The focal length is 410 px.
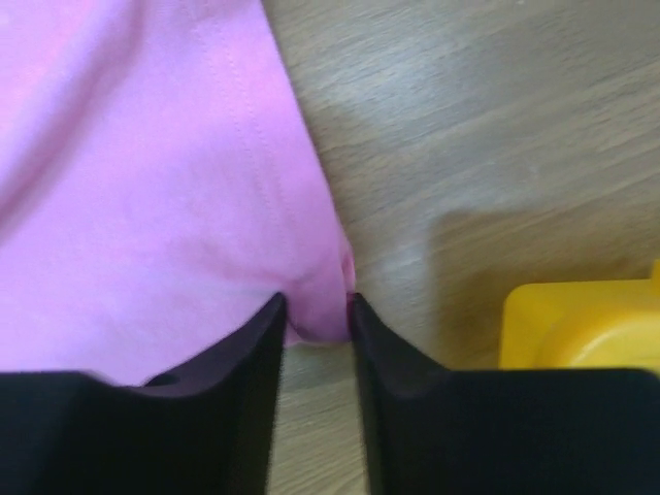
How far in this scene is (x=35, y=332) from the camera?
0.502 ft

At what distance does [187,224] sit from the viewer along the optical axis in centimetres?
14.2

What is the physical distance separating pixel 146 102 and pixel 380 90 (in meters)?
0.077

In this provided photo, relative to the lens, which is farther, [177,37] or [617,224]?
[617,224]

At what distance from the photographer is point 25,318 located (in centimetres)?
15.2

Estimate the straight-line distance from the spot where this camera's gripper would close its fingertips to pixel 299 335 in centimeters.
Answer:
1.6

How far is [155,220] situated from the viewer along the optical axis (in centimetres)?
14.1

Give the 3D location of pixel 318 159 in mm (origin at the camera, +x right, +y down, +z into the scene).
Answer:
(-5, -31, 140)

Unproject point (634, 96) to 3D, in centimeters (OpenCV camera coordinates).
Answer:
(10.4, -5.3, 13.8)

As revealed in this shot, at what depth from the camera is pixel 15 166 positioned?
135 mm

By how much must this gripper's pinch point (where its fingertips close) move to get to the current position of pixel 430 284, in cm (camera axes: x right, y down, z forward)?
(4.3, -0.7, 0.4)

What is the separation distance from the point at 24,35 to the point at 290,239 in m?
0.107

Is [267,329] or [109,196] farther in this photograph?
[109,196]

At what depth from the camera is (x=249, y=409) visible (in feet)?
0.262

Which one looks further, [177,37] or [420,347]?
[420,347]

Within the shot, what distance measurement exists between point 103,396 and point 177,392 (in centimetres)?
2.8

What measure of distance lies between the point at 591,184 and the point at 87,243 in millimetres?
183

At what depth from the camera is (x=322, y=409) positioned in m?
0.167

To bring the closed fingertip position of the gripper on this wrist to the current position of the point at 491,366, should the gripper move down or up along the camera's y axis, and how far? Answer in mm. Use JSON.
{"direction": "down", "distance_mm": 28}

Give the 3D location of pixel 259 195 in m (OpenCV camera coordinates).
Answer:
(-0.025, -0.019, 0.139)

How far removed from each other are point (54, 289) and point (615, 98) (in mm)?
211

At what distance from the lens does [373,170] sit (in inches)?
5.59

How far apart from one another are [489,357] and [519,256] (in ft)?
0.140

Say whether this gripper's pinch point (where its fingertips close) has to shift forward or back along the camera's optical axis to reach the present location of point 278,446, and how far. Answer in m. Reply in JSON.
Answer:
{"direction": "forward", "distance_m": 0.022}

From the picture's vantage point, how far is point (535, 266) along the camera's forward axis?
15.3cm
